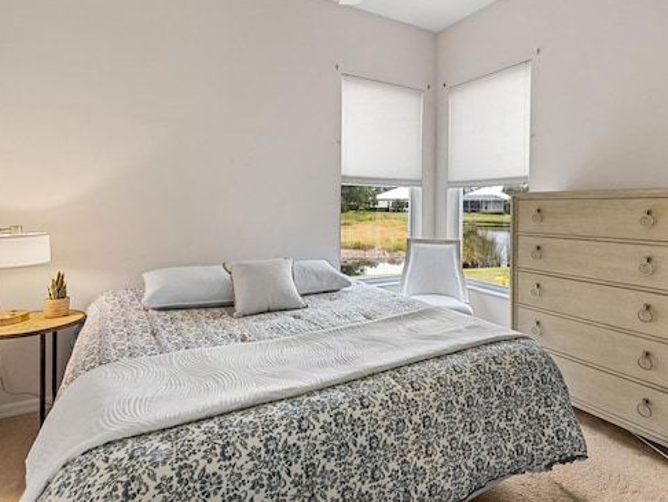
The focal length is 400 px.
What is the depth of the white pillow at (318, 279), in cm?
272.3
